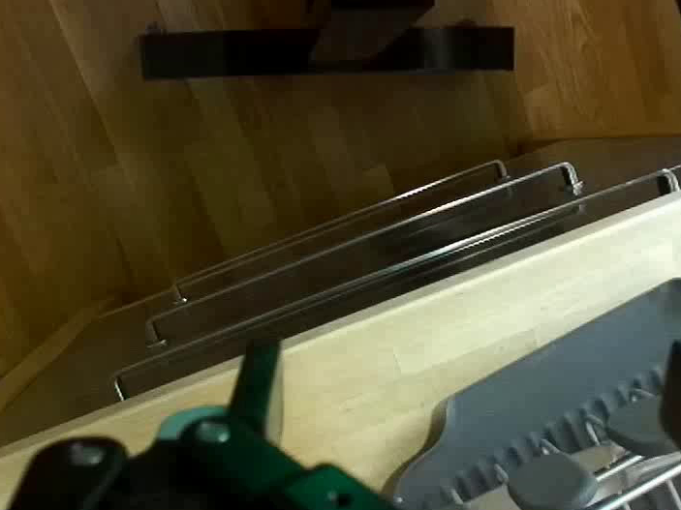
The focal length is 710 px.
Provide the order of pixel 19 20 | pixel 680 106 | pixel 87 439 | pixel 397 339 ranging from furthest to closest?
pixel 680 106, pixel 19 20, pixel 397 339, pixel 87 439

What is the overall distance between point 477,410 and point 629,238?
14.9 cm

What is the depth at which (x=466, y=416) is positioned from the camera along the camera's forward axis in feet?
1.47

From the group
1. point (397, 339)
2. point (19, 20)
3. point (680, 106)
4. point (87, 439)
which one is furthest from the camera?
point (680, 106)

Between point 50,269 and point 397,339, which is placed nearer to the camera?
point 397,339

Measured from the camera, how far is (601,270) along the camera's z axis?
0.46 m

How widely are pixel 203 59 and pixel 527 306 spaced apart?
3.007 feet

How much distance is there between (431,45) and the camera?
127.8cm

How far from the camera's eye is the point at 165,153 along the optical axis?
134.5cm

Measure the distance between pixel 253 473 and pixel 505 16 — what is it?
139.3 centimetres

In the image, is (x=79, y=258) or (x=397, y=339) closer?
(x=397, y=339)

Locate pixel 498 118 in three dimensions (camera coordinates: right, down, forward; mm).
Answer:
(307, -265, 1397)

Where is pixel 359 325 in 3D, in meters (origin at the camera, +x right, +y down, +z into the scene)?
(0.012, 0.045, 0.453)

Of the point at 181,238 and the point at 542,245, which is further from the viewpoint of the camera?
the point at 181,238

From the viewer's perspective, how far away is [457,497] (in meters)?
0.42

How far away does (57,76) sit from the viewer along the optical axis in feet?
4.29

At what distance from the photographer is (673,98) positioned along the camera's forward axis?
1.43m

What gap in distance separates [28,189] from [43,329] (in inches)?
10.63

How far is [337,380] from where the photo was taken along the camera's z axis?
457 mm

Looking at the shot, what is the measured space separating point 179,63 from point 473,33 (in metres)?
0.52

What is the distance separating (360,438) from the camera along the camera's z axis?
465 millimetres

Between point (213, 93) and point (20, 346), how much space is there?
0.61 metres

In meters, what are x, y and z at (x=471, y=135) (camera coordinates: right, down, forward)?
(0.254, -0.231, 1.396)
